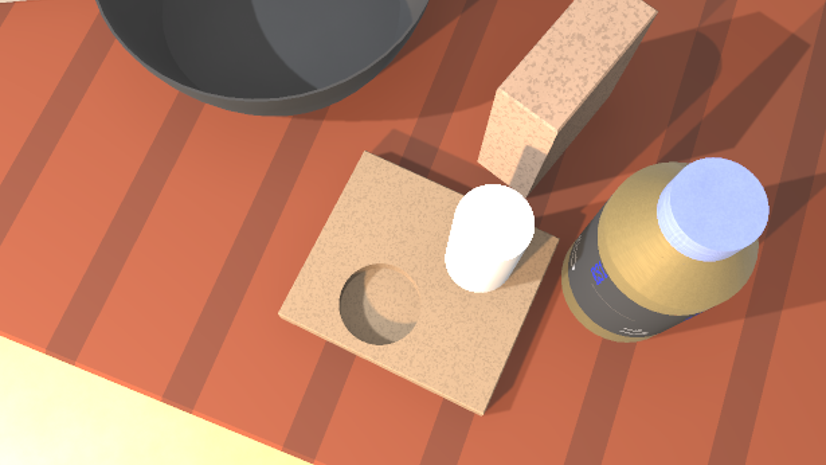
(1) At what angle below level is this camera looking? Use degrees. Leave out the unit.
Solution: 74
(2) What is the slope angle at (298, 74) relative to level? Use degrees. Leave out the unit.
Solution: 0
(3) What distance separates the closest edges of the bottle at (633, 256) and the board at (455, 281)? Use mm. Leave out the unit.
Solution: 6
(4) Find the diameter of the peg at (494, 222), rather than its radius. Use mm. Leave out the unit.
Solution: 29
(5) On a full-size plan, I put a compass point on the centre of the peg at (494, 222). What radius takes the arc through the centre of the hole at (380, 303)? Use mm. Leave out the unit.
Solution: 46
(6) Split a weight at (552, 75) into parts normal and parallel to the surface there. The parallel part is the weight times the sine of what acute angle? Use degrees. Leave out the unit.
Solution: 0
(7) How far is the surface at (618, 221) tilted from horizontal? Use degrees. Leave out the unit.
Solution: 59
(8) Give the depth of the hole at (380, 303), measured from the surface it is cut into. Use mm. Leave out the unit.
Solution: 9
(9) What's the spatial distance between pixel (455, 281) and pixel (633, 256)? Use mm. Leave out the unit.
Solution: 90
